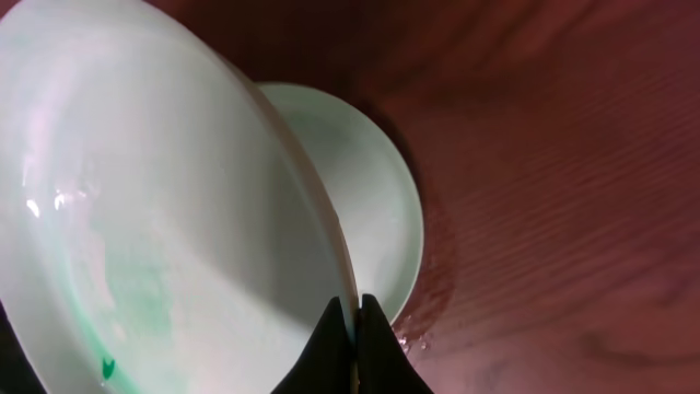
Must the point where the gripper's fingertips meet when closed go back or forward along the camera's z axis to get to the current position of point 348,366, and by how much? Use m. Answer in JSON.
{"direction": "back", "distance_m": 0.030}

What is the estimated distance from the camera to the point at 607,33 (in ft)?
0.703

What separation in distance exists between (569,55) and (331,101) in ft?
0.491

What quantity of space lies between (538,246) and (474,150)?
75mm

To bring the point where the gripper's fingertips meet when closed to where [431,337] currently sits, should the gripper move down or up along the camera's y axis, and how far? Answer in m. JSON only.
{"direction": "down", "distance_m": 0.061}

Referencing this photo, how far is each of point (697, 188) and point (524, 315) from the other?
0.424ft

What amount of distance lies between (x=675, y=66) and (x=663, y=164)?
0.059 metres

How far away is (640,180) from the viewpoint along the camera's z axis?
0.218 m

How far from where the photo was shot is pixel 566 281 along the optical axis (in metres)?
0.227

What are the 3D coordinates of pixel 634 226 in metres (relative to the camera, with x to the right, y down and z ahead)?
(0.181, 0.019, 0.220)

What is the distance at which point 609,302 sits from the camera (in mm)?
225

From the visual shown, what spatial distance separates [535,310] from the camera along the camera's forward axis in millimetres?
230

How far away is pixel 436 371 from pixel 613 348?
11.3cm

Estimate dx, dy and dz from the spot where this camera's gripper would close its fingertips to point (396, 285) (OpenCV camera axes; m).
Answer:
(0.033, 0.024, 0.139)

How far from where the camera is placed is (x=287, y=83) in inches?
9.25

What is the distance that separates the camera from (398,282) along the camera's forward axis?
9.21 inches

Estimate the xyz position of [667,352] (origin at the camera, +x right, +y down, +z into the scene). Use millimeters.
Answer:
(204, 100, 224)

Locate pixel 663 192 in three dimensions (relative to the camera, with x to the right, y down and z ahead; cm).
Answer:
(19.6, -0.2, 21.7)

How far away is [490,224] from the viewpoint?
229mm

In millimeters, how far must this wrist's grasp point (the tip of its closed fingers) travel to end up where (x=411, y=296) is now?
153

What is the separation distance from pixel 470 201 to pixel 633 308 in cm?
12.3

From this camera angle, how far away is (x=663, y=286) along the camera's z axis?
0.726 feet
